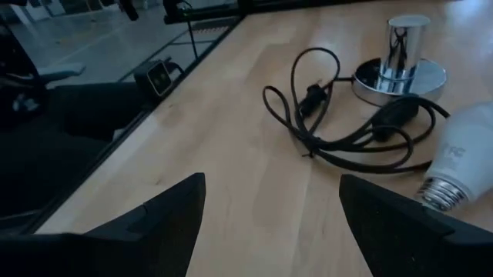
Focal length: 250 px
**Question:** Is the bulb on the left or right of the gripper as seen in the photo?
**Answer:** right

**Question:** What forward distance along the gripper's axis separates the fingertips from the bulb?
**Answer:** 5.0 cm

